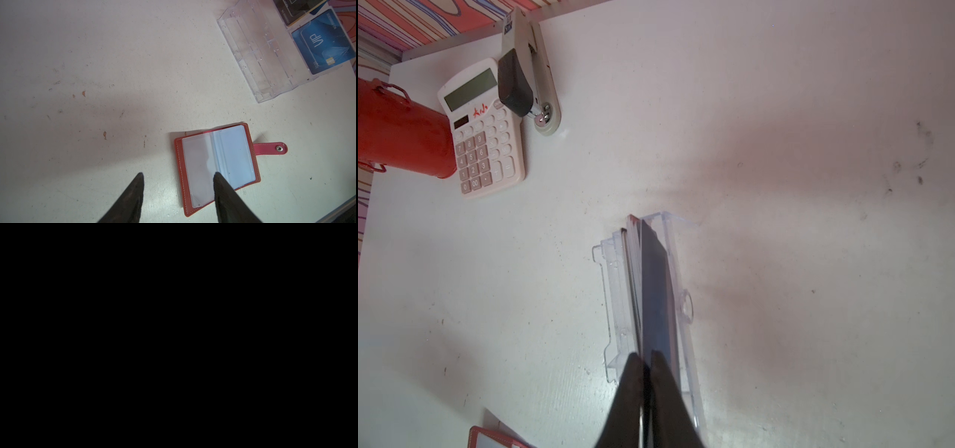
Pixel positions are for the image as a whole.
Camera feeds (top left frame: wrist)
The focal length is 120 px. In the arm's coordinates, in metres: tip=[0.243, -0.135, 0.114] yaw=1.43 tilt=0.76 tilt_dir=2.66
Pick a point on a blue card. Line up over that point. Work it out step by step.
Blue card: pixel (325, 40)
Going straight down, the gripper lands at: (157, 162)
Offset right in the image ~ 0.275 m
Offset up in the image ~ 0.188 m
Image right, in the arm's axes = (cos(yaw), sin(yaw)) = (cos(1.43), sin(1.43)) = (0.140, 0.990)
Image up, in the arm's axes = (-sin(yaw), cos(yaw)) = (-0.990, 0.140)
Move = offset right * image right + offset up * image up = 0.275 * (0.140, 0.990) + 0.188 * (-0.990, 0.140) = (-0.148, 0.299) m
Goal = tip + move = (0.243, -0.135) + (-0.148, 0.299) = (0.095, 0.164) m
Distance to move = sqrt((-0.148)**2 + 0.299**2) = 0.334 m
Already lined up (within 0.02 m)? 0.334 >= 0.02, so no
